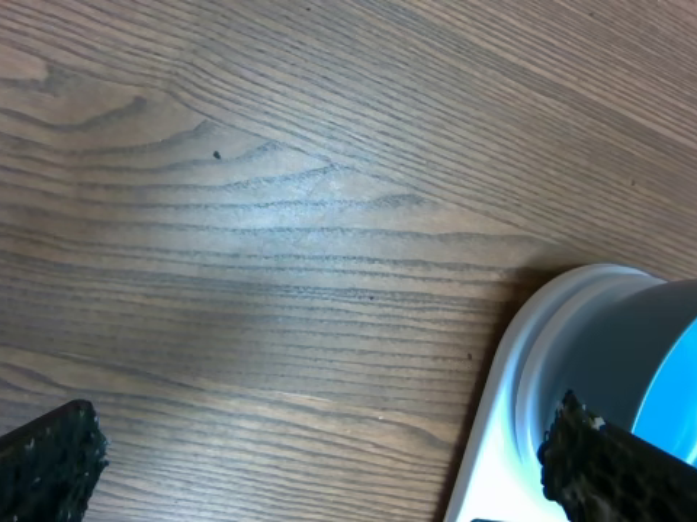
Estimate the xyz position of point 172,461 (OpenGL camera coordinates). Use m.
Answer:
(-0.085, -0.097, -0.223)

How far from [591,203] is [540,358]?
0.374ft

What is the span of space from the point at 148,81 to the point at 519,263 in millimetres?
221

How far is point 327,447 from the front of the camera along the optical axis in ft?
0.82

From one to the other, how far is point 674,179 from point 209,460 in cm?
34.0

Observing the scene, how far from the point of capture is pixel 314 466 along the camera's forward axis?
249mm

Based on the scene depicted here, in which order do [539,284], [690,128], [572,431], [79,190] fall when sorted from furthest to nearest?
1. [690,128]
2. [539,284]
3. [79,190]
4. [572,431]

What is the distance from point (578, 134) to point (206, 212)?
227 millimetres

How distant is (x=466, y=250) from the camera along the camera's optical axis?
0.886ft

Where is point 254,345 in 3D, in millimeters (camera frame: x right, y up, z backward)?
(-47, -42, -232)

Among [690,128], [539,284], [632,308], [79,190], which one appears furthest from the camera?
[690,128]

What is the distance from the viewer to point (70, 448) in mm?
84

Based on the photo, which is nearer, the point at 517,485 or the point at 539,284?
the point at 517,485

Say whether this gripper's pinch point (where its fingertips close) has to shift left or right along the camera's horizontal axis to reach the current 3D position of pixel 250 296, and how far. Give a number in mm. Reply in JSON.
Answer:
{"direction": "left", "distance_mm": 44}

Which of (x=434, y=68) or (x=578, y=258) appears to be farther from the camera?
(x=578, y=258)

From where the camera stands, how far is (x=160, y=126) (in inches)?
8.29

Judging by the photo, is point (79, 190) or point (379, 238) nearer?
point (79, 190)

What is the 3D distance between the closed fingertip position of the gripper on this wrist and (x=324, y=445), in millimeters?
168

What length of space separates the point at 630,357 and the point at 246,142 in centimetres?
19.6

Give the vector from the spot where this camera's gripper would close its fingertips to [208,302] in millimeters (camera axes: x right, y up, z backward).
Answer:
(-63, 14, -128)

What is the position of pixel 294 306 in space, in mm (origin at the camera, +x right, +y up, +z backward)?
(-28, -23, -238)

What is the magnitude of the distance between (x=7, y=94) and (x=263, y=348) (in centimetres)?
15.7

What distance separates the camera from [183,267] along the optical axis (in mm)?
218

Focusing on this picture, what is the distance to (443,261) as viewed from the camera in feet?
0.87

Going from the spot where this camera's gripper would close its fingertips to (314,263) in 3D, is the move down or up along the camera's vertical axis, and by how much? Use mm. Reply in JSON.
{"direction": "up", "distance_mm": 33}

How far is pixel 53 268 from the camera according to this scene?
0.20m

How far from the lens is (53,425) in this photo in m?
0.08
